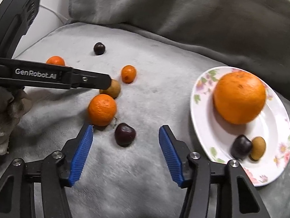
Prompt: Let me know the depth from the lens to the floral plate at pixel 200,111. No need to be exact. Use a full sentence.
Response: The depth at the floral plate at pixel 200,111 is 14 cm.

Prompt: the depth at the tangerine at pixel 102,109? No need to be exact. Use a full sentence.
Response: The range from the camera to the tangerine at pixel 102,109 is 15 cm.

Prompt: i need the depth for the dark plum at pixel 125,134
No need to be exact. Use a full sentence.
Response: The camera's distance to the dark plum at pixel 125,134 comes out to 14 cm.

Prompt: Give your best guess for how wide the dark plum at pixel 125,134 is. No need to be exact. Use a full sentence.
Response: To fit around the dark plum at pixel 125,134, the fingers should spread 2 cm.

